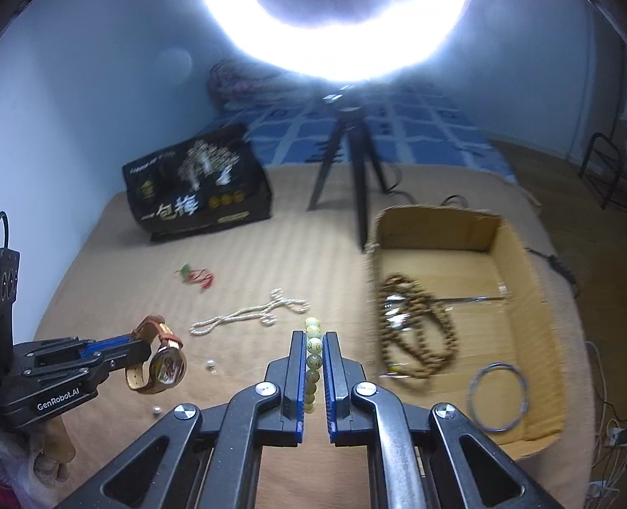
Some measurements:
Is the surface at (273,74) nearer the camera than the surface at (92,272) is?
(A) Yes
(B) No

B

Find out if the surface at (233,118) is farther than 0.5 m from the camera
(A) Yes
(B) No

A

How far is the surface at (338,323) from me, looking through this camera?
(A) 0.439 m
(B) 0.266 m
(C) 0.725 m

B

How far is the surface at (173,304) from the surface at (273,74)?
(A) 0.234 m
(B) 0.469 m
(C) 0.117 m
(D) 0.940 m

D

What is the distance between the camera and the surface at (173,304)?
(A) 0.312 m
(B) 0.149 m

A

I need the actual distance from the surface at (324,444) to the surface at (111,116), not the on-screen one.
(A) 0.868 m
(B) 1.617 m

A

